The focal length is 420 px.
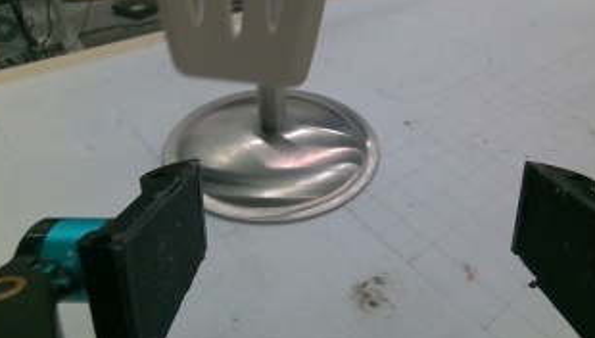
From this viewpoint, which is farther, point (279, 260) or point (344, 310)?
point (279, 260)

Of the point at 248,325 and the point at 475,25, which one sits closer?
the point at 248,325

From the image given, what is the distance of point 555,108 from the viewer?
33.8 centimetres

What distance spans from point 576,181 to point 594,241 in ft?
0.053

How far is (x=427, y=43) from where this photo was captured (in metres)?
0.431

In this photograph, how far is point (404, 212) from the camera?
0.811 feet

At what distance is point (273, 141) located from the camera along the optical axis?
11.07 inches

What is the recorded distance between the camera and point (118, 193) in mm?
259

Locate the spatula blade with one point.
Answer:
[242,12]

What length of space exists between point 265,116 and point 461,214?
13.9 centimetres

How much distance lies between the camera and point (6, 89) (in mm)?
352

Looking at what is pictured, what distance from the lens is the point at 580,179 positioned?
0.086m

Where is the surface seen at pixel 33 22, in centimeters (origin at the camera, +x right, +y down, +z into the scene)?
(-122.1, -68.2, 197.8)

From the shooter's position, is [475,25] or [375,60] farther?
[475,25]

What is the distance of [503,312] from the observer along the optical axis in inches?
7.75

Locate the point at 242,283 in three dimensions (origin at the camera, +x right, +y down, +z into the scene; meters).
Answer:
(-0.027, 0.057, 0.211)

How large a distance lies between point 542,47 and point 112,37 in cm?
190.9

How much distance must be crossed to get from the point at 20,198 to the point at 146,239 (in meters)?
0.229
